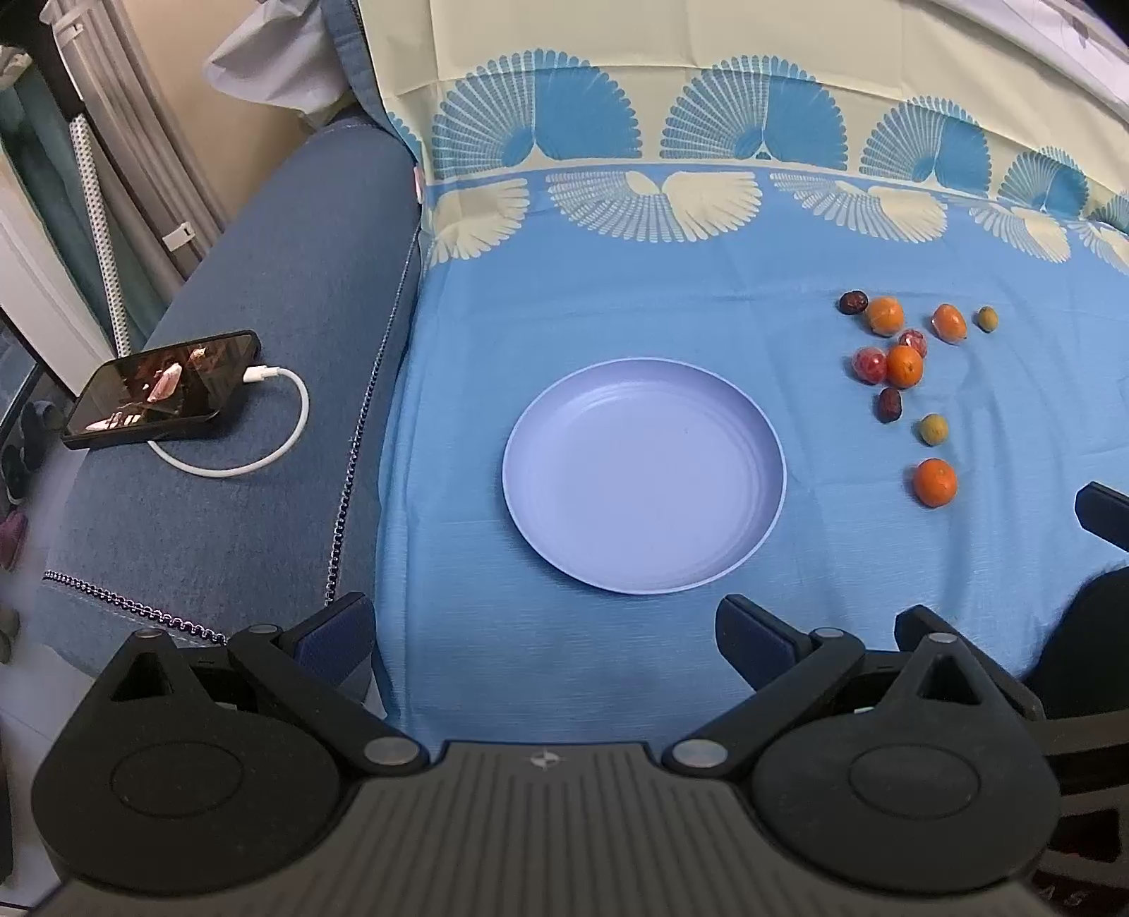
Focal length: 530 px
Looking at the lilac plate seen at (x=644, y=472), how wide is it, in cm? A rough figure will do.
20 cm
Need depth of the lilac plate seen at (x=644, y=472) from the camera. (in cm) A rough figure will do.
37 cm
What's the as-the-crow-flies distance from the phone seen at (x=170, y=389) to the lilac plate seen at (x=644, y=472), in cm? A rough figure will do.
33 cm
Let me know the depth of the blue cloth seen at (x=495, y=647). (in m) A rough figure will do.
0.32 m
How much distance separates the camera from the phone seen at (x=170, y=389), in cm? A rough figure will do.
26 cm
